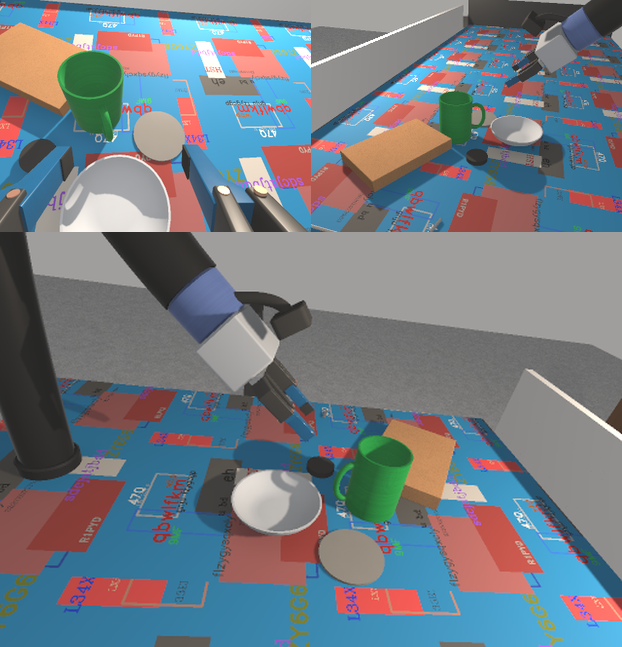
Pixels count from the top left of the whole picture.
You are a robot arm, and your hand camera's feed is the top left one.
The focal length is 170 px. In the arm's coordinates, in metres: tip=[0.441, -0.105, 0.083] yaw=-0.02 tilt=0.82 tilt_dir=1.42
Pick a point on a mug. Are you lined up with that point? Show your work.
Mug: pixel (93, 82)
Spot straight below the gripper: (120, 184)
Offset right in the picture ≈ -0.058 m
Offset up in the picture ≈ 0.164 m
Picture right, in the arm's axes = (cos(yaw), sin(yaw)) = (cos(-0.02), sin(-0.02)) = (1.000, -0.020)
Picture up, in the arm's axes = (-sin(yaw), cos(yaw)) = (0.020, 1.000)
Move = offset right × picture right + offset up × picture up = -0.058 × (1.000, -0.020) + 0.164 × (0.020, 1.000) = (-0.055, 0.165) m
Target = tip + move = (0.441, -0.105) + (-0.055, 0.165) = (0.386, 0.060) m
Length of the move = √((-0.055)² + 0.165²) = 0.174 m
Lined up (within 0.02 m)? 0.174 ≥ 0.02, so no
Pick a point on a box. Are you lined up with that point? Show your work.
Box: pixel (24, 65)
Spot straight below the gripper: (120, 184)
Offset right in the picture ≈ -0.193 m
Offset up in the picture ≈ 0.202 m
Picture right, in the arm's axes = (cos(yaw), sin(yaw)) = (cos(-0.02), sin(-0.02)) = (1.000, -0.020)
Picture up, in the arm's axes = (-sin(yaw), cos(yaw)) = (0.020, 1.000)
Move = offset right × picture right + offset up × picture up = -0.193 × (1.000, -0.020) + 0.202 × (0.020, 1.000) = (-0.189, 0.206) m
Target = tip + move = (0.441, -0.105) + (-0.189, 0.206) = (0.252, 0.101) m
Length of the move = √((-0.189)² + 0.206²) = 0.280 m
Lined up (within 0.02 m)? 0.280 ≥ 0.02, so no
